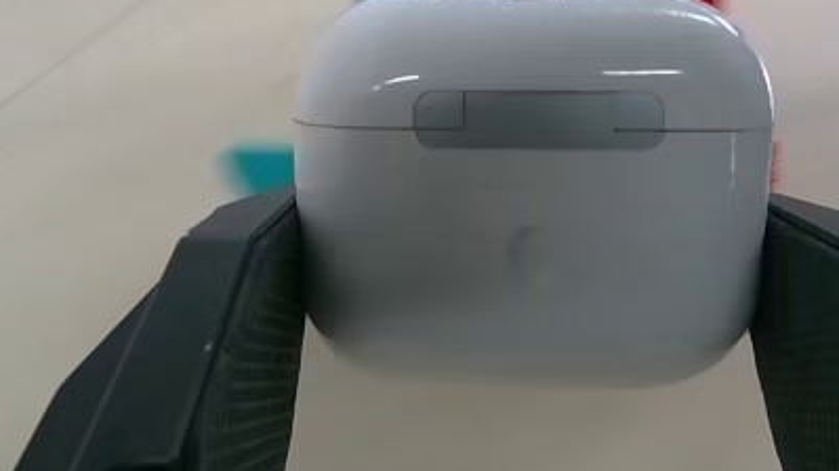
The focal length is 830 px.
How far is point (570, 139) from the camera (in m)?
0.086
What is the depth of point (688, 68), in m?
0.085
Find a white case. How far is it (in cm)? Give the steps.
Pixel: (533, 169)
Opposite edges: (297, 186), (768, 186)
Apparent size = 768 - 297 = 471 px
True size ≈ 5.1 cm
Distance from the camera = focal length * true size / apparent size = 830 * 5.1 / 471 = 9.0 cm
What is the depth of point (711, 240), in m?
0.086
